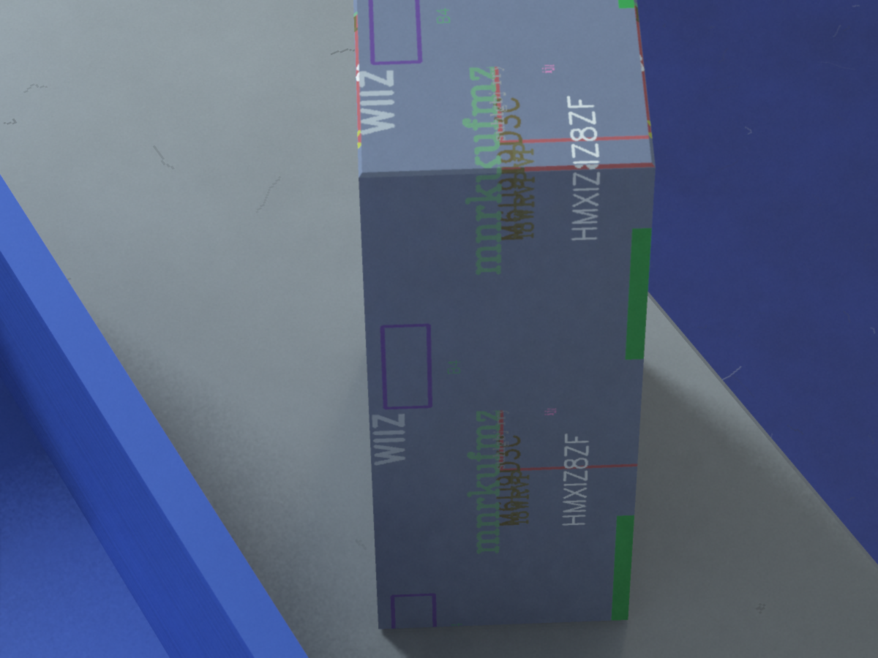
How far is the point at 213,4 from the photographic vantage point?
3.160ft

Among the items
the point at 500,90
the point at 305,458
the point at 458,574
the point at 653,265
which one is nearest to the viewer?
the point at 500,90

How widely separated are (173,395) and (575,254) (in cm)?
19.2

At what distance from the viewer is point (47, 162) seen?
3.024 ft

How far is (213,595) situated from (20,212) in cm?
13.0

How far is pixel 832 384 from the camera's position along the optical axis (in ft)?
5.92

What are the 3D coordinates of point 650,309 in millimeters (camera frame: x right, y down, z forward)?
(58, -5, 883)

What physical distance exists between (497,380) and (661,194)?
3.834 feet

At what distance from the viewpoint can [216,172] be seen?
919 millimetres

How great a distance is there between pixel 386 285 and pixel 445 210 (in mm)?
28

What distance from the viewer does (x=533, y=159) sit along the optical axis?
0.69 m

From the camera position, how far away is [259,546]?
833mm

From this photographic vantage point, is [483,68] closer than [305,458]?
Yes

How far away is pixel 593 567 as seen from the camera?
0.80 metres

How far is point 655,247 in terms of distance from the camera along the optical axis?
187.1 cm

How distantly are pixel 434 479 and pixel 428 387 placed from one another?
0.04 metres

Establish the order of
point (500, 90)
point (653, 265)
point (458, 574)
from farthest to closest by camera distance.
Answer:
point (653, 265) > point (458, 574) > point (500, 90)

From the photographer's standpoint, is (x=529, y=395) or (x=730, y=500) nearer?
(x=529, y=395)

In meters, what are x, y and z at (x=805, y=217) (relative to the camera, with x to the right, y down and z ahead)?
(0.217, -0.066, 1.885)

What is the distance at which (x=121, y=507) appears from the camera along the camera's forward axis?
0.79m

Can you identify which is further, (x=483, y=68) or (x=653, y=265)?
(x=653, y=265)

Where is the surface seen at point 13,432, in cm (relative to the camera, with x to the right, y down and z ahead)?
(-11.4, 2.8, 85.4)
